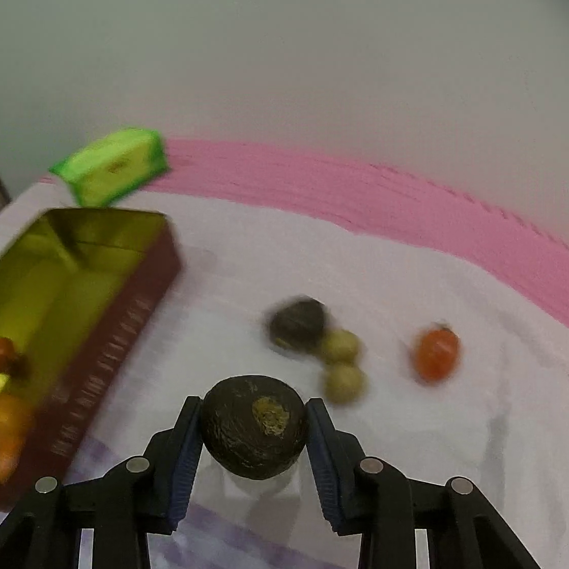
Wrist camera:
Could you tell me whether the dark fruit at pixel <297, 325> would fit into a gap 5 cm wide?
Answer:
Yes
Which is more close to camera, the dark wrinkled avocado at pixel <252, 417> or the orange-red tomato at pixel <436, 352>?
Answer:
Pretty sure it's the dark wrinkled avocado.
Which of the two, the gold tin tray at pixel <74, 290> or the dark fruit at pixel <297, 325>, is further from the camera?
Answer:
The gold tin tray is the more distant one.
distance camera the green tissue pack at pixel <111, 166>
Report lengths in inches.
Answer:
12.0 in.
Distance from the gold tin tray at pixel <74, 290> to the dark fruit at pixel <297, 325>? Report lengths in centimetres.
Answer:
~20.2 cm
